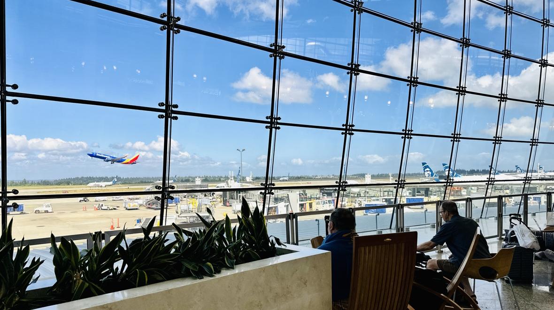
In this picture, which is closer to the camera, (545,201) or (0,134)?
(0,134)

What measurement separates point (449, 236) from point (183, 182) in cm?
320

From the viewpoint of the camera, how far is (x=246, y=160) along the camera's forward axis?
5.98 meters

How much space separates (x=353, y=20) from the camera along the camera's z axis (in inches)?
275

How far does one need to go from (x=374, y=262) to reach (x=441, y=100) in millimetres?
7016

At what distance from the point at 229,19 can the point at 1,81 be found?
293cm

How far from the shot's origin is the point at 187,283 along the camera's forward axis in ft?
5.56

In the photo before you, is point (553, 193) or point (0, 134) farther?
point (553, 193)

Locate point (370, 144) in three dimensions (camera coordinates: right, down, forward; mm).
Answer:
(1678, -182, 7375)

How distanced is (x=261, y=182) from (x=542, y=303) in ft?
11.9

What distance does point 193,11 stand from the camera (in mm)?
5316

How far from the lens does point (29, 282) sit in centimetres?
152

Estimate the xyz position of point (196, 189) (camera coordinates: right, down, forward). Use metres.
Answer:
(-1.05, 0.44, 5.33)

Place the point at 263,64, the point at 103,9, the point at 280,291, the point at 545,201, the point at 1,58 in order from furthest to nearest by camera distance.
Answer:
the point at 545,201 → the point at 263,64 → the point at 103,9 → the point at 1,58 → the point at 280,291

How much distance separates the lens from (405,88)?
782cm

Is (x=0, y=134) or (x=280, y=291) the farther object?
(x=0, y=134)

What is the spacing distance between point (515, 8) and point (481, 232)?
5601 millimetres

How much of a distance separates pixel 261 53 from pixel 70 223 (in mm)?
3337

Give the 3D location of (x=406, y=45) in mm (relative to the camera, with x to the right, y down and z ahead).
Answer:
(2481, -2086, 7828)

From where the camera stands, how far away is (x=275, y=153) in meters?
6.11

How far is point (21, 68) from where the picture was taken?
13.4 ft

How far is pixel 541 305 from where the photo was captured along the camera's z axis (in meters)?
3.89

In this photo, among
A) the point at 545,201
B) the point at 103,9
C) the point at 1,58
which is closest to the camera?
the point at 1,58
